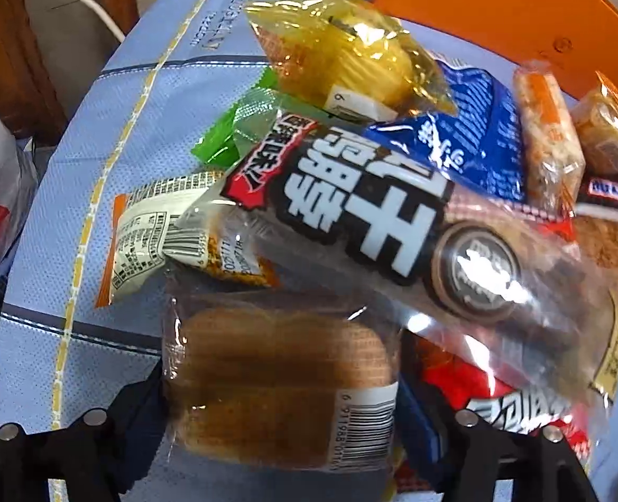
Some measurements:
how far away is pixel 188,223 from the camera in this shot 4.0 inches.
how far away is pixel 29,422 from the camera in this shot 3.8 inches.
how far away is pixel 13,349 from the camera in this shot 4.2 inches.
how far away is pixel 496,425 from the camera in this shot 3.3 inches.
